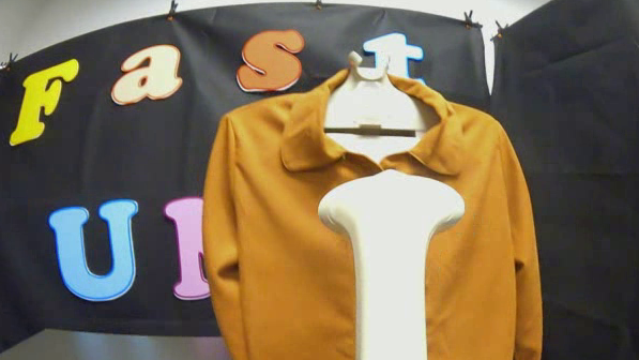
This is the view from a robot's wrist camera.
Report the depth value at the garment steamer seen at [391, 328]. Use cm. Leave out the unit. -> 11.9
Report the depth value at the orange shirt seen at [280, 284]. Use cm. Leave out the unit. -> 41.5
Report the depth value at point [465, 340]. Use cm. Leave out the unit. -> 39.2
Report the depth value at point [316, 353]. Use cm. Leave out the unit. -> 39.4
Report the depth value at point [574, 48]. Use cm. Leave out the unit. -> 76.8
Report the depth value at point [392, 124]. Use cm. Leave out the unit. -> 46.8
